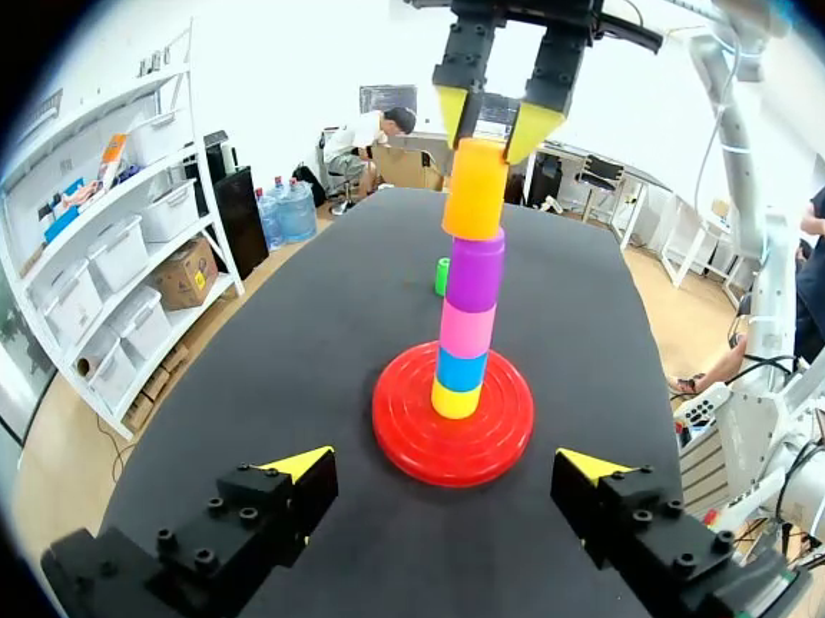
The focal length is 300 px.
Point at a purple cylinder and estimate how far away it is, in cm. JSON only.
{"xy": [476, 265], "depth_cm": 17.7}
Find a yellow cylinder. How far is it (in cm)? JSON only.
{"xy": [479, 168], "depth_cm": 13.3}
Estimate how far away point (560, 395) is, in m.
0.34
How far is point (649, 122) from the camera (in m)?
1.75
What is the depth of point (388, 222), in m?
0.64
